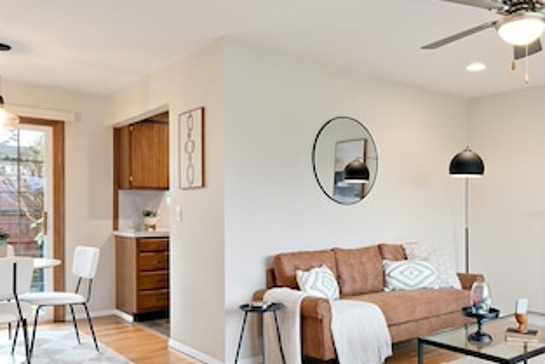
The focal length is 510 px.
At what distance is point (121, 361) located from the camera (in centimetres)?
426

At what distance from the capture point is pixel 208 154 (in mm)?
4233

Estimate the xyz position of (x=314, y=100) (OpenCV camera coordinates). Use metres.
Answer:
(0.40, -0.72, 4.58)

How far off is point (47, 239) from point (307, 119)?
132 inches

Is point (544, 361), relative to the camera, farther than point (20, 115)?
No

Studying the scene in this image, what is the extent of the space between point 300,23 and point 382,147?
72.3 inches

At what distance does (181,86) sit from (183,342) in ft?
7.38

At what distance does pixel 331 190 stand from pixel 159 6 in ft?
6.93

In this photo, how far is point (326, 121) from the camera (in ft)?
15.3

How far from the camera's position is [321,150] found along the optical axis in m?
4.61

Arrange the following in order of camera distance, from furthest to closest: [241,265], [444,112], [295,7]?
[444,112], [241,265], [295,7]

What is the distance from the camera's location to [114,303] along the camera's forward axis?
628cm

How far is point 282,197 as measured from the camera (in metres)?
4.35

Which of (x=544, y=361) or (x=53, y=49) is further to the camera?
(x=53, y=49)

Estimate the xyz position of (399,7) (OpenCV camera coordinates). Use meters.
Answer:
(0.85, -1.14, 3.32)

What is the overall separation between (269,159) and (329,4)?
1399 mm

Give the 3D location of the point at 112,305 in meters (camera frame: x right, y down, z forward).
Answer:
(-1.86, 1.49, 6.28)

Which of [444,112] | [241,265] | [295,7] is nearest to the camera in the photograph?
[295,7]

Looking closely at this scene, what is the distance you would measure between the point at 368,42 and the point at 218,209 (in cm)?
178

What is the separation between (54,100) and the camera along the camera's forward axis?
6.00 metres

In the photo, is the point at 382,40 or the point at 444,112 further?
the point at 444,112

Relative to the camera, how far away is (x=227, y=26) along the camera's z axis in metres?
3.84

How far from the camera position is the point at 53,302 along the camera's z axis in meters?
4.48
